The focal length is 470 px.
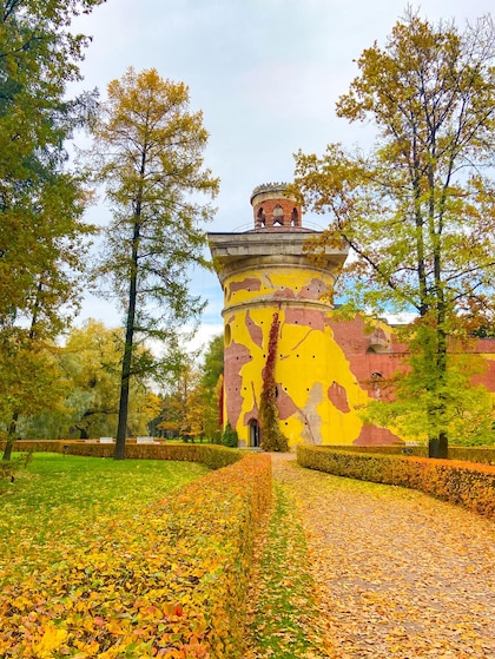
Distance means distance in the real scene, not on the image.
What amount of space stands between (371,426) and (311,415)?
3891 millimetres

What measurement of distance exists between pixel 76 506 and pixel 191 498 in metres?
4.49

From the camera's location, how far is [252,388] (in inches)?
1111

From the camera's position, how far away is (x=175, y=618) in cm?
227

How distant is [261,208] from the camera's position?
107ft

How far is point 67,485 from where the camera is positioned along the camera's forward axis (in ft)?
40.8

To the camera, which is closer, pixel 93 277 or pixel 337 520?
pixel 337 520

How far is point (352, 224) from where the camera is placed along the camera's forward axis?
47.8ft

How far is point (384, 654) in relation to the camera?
3936 mm

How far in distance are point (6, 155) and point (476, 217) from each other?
12163 mm

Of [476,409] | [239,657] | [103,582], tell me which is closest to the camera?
[103,582]

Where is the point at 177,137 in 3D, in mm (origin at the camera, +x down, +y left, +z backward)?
(-8472, 3094, -20619)

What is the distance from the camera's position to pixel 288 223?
3185 centimetres

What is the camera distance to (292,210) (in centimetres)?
3210

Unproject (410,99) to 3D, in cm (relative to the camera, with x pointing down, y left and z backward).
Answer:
(-739, -525, -1507)

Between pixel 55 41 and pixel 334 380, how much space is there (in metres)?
22.5

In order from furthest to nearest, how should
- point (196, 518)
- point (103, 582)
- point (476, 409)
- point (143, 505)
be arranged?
point (476, 409)
point (143, 505)
point (196, 518)
point (103, 582)

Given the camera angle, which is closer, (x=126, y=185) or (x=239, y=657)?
(x=239, y=657)

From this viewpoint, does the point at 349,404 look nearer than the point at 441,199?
No

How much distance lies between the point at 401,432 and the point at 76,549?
37.3 ft

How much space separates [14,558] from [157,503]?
1.98 m

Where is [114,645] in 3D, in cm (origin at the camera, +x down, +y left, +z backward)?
(140, 59, -206)

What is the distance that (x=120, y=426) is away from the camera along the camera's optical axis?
63.9ft
